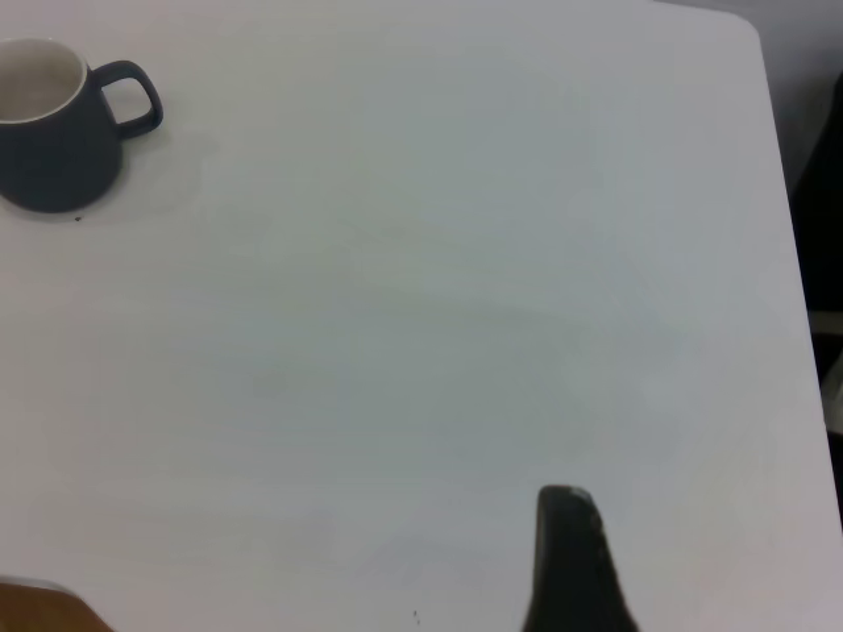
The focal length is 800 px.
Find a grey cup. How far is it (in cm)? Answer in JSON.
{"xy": [54, 144], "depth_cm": 49.9}
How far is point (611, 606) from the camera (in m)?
0.093
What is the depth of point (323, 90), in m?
0.635
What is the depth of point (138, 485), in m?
0.469
